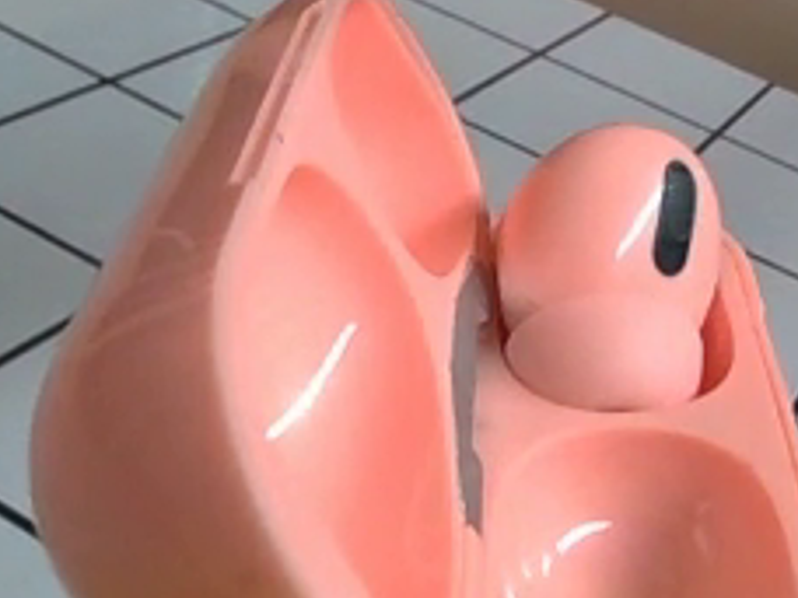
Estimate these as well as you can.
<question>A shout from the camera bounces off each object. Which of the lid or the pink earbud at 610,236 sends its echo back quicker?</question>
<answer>the lid</answer>
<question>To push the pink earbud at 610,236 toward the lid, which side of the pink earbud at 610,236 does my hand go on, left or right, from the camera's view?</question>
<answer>right</answer>
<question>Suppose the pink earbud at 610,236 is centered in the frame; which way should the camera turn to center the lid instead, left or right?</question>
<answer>left</answer>
